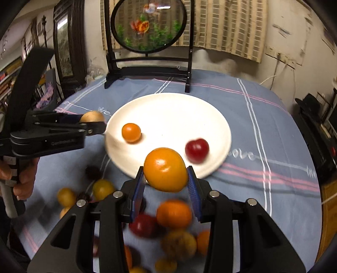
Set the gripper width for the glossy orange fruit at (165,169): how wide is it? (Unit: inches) 1.5 in
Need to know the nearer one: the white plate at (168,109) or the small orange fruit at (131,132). the small orange fruit
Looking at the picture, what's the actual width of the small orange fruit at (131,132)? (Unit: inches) 1.5 in
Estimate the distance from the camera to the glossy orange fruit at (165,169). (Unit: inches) 4.0 in
